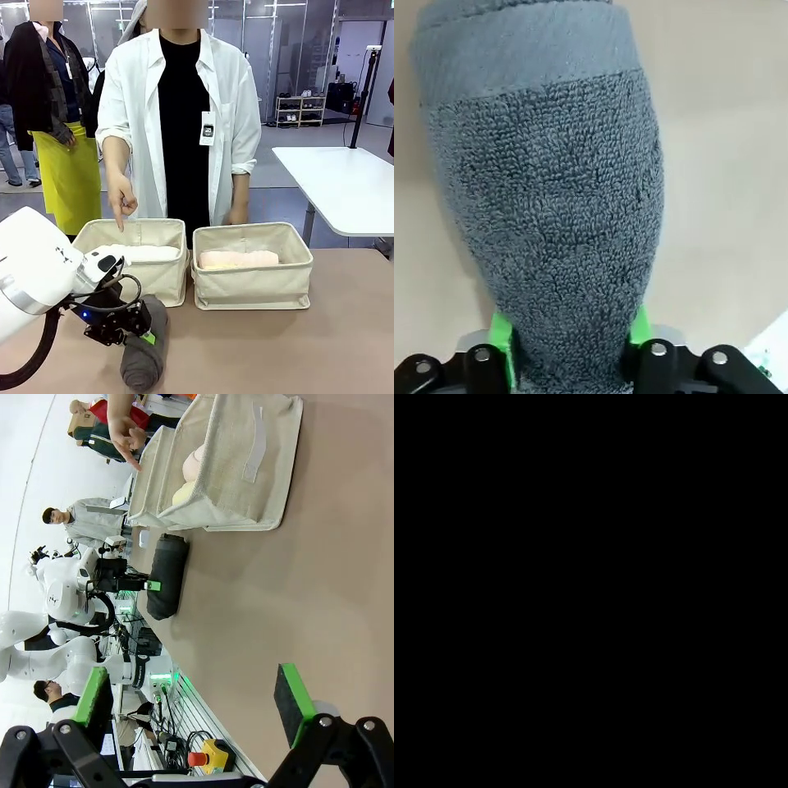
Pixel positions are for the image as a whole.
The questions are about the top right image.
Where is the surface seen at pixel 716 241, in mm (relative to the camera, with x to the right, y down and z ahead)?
(91, 32, 269)

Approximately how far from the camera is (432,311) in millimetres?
160

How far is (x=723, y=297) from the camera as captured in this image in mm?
290

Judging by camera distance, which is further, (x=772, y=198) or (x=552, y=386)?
(x=772, y=198)

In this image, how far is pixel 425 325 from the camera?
0.159 meters

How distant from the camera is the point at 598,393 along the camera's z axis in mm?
122

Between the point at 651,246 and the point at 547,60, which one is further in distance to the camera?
the point at 651,246

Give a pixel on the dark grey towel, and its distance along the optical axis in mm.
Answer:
(544, 227), 105 mm

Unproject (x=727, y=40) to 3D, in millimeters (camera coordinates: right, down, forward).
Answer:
(95, -107, 242)

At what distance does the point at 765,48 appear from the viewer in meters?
0.271

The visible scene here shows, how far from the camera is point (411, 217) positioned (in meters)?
0.148

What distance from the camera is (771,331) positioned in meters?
0.610

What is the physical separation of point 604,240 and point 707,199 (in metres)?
0.164

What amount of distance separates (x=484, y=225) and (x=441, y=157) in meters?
0.023

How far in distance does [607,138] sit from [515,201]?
30mm

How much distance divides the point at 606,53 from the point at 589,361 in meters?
0.094

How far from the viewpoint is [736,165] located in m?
0.268

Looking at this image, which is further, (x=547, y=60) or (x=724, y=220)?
(x=724, y=220)
